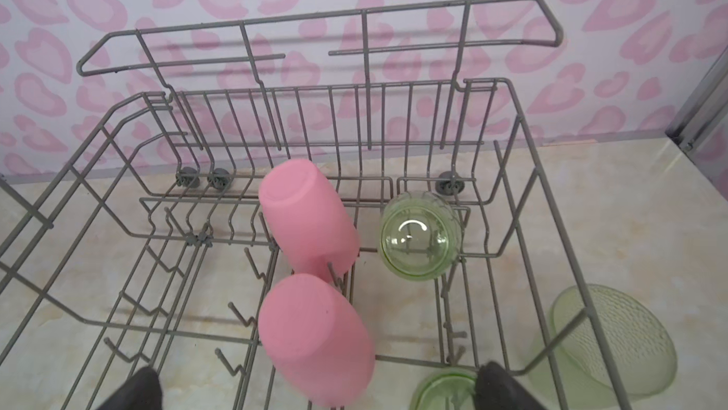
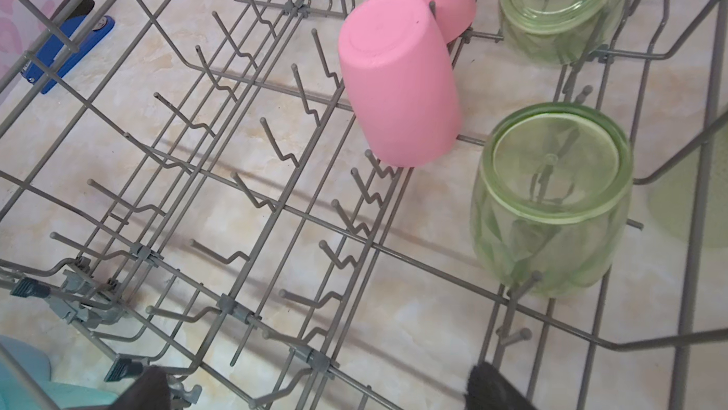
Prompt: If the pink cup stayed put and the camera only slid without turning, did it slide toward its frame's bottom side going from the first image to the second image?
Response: yes

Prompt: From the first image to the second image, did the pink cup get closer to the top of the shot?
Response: yes

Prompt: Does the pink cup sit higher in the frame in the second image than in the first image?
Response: yes

